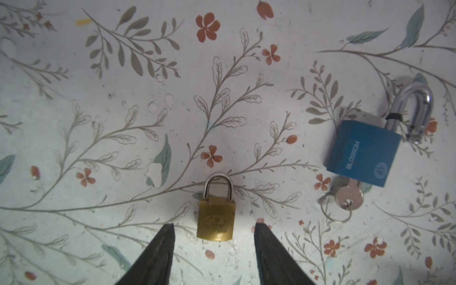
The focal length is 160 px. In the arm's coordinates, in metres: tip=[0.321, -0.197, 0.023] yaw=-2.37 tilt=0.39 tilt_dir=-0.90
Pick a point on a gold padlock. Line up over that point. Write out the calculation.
Gold padlock: at (217, 208)
Spot straight below the gripper: (212, 222)
Gap right in the image ≈ 0.003 m
Gap up in the image ≈ 0.009 m
Image right, in the arm's axes = (cos(yaw), sin(yaw)) = (cos(-2.37), sin(-2.37)) = (-0.717, -0.697)
Image up, in the arm's axes = (-sin(yaw), cos(yaw)) = (0.697, -0.717)
Move = gap right × image right + gap up × image up = 0.003 × (-0.717, -0.697) + 0.009 × (0.697, -0.717) = (0.004, -0.009) m
Target = tip + move = (0.321, -0.197) + (0.004, -0.009) = (0.325, -0.206) m
Length of the move = √(0.004² + (-0.009)²) = 0.010 m
Lined up already (within 0.02 m)? 0.010 < 0.02, so yes
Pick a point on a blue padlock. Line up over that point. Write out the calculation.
Blue padlock: at (366, 145)
Spot straight below the gripper: (212, 222)
Gap right in the image ≈ 0.099 m
Gap up in the image ≈ 0.047 m
Image right, in the arm's axes = (cos(yaw), sin(yaw)) = (cos(-2.37), sin(-2.37)) = (-0.717, -0.697)
Image up, in the arm's axes = (-sin(yaw), cos(yaw)) = (0.697, -0.717)
Move = gap right × image right + gap up × image up = 0.099 × (-0.717, -0.697) + 0.047 × (0.697, -0.717) = (-0.038, -0.103) m
Target = tip + move = (0.321, -0.197) + (-0.038, -0.103) = (0.283, -0.300) m
Length of the move = √((-0.038)² + (-0.103)²) = 0.110 m
Lined up already (within 0.02 m)? 0.110 ≥ 0.02, so no
